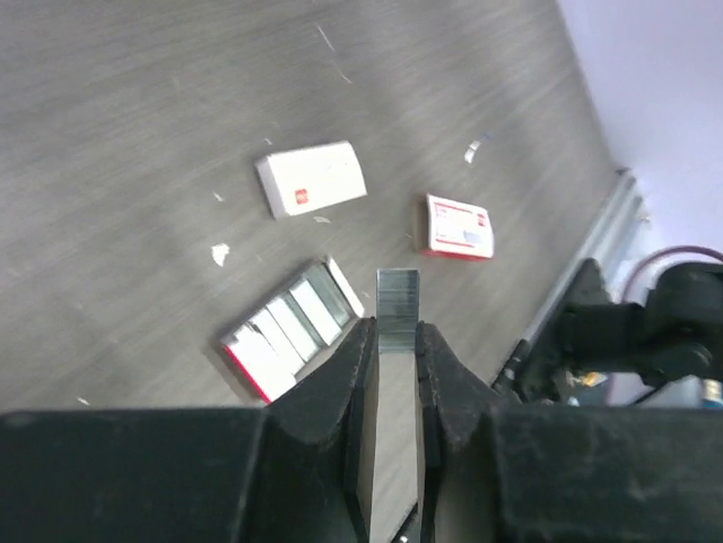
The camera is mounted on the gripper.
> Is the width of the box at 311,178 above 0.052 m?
Nope
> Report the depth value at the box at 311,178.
From where the picture was taken, the box at 311,178 is about 0.26 m away.
